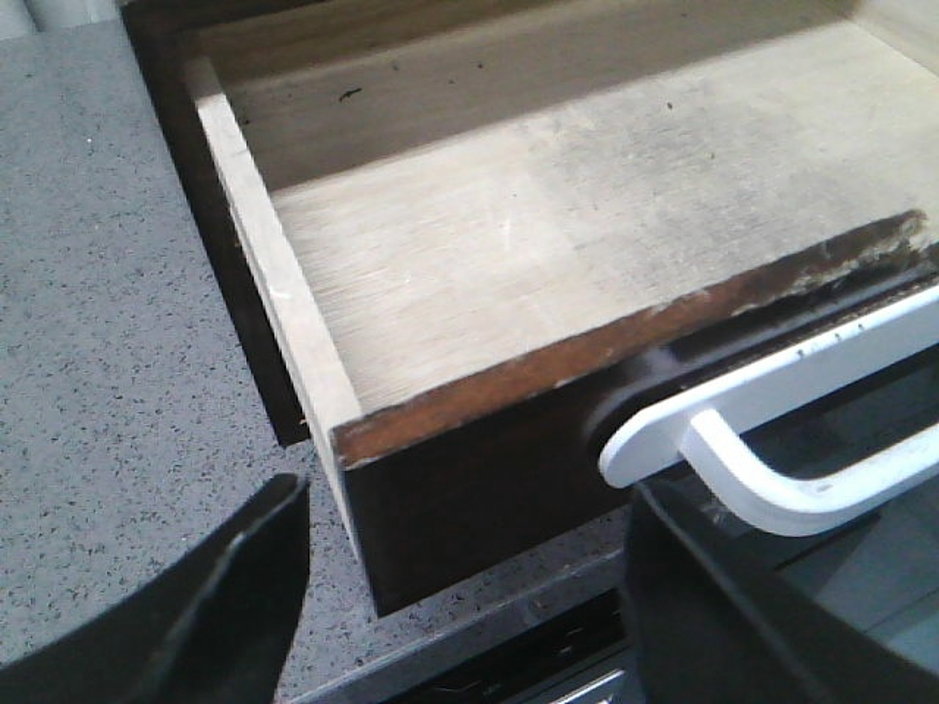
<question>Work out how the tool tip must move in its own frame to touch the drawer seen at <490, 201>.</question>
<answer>0.011 m to the right, 0.017 m up, 0.184 m forward.</answer>
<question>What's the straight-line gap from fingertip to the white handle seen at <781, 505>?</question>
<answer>Approx. 0.070 m.</answer>
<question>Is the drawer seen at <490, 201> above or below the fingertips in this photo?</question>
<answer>Above.</answer>
